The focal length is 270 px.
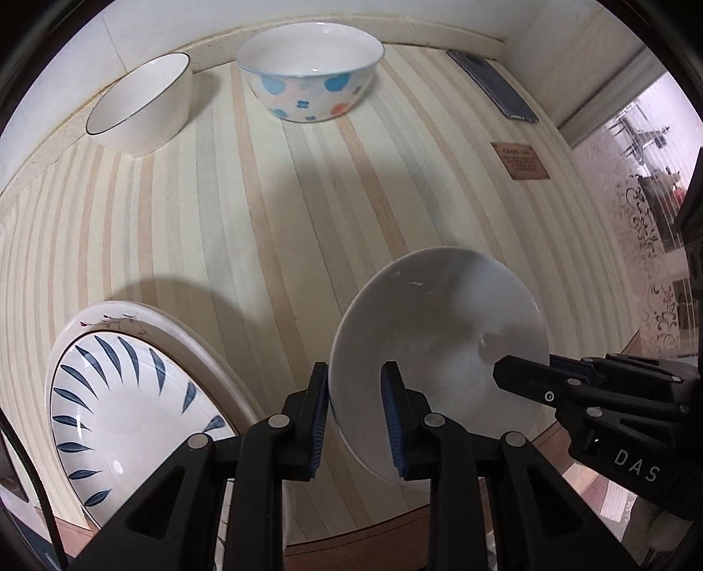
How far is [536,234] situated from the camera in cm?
19.9

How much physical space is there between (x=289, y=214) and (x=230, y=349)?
97 mm

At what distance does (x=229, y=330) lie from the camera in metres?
0.155

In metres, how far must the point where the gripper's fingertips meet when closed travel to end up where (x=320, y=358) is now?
0.036

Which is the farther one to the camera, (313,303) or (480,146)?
(480,146)

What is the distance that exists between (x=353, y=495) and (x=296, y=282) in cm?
14.8

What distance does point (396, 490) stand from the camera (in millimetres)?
150

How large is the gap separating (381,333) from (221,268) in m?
0.112

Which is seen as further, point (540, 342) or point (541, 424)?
point (541, 424)

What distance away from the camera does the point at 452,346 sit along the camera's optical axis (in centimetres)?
13.6

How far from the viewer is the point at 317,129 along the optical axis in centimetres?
18.9

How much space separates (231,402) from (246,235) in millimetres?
107

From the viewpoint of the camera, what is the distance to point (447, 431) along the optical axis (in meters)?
0.068

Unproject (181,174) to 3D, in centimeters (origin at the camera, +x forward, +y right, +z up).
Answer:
(16.8, -14.0, 10.0)

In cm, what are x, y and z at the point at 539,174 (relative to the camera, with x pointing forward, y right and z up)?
(21.6, 19.9, 13.4)

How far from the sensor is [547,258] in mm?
197

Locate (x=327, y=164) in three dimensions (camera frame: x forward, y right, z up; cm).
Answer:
(18.3, -2.1, 10.1)

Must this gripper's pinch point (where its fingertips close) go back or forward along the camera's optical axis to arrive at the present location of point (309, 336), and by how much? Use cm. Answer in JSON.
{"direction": "forward", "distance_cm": 3.1}

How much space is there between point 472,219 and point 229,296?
0.611ft

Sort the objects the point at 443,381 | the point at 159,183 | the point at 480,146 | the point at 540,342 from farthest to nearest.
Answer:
the point at 480,146
the point at 159,183
the point at 443,381
the point at 540,342

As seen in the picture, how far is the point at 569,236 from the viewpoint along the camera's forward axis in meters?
0.208

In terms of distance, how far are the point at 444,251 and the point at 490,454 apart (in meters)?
0.082

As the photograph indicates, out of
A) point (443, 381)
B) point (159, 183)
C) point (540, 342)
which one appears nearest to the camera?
point (540, 342)

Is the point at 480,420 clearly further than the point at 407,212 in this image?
No

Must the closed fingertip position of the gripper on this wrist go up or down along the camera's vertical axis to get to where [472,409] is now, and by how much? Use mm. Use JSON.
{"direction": "down", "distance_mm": 27}

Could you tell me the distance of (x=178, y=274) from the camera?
0.156m

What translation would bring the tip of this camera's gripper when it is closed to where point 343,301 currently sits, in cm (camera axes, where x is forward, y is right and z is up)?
(3.7, -0.6, 3.3)
